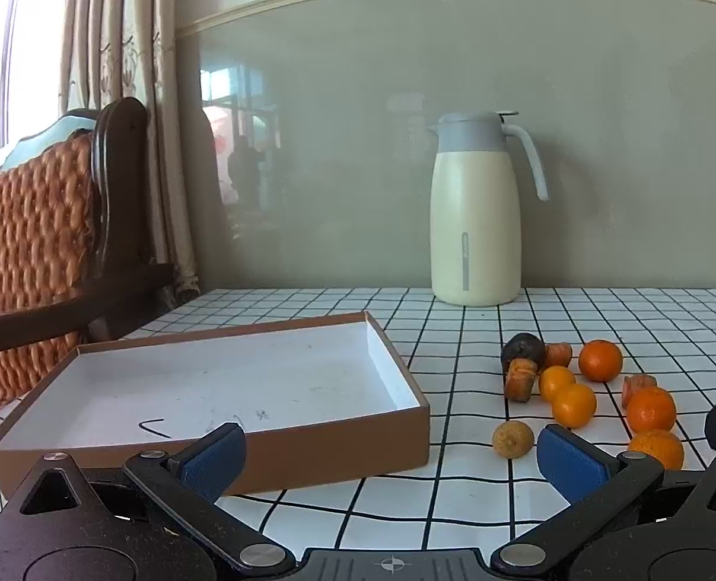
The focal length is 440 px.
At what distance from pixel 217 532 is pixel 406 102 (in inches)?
28.98

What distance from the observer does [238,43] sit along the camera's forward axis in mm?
750

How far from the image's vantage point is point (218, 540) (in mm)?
62

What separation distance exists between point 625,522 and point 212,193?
2.868 ft

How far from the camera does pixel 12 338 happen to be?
44.7 cm

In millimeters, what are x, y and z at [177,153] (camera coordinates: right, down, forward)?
(-361, -275, 802)

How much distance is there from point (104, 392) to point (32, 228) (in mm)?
572

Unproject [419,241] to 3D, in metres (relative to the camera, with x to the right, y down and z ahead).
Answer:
(0.103, -0.083, 0.745)

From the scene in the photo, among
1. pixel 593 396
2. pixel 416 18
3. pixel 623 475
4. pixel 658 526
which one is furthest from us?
pixel 416 18

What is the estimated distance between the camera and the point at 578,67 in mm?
604

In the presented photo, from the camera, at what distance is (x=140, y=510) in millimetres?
80

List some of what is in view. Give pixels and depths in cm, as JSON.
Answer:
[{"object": "cream thermos jug", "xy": [476, 213], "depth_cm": 57.5}, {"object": "tan fruit", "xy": [512, 438], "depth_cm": 26.5}, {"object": "empty brown cardboard box", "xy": [228, 385], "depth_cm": 41.2}, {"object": "wooden chair", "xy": [25, 242], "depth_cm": 73.6}]

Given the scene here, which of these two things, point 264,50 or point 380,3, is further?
point 264,50

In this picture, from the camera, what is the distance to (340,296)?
71.2 cm

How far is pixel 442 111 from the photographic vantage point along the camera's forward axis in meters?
0.686

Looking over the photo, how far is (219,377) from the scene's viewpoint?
429 millimetres

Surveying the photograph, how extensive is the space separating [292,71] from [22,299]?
703 mm

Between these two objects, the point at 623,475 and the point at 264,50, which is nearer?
the point at 623,475
